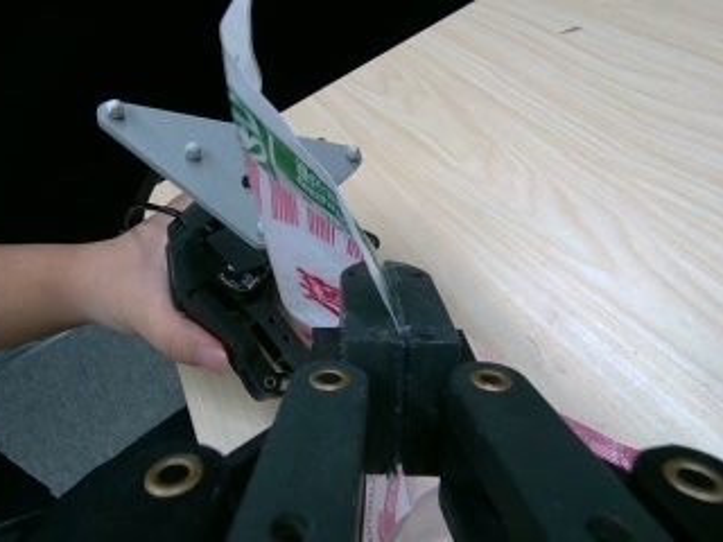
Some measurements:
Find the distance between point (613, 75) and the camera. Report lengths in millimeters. approximately 349 millimeters
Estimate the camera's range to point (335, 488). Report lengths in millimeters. approximately 52 millimeters
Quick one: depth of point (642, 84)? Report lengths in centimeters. approximately 33.6 centimeters
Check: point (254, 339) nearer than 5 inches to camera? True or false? false
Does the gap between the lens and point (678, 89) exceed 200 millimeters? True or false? true
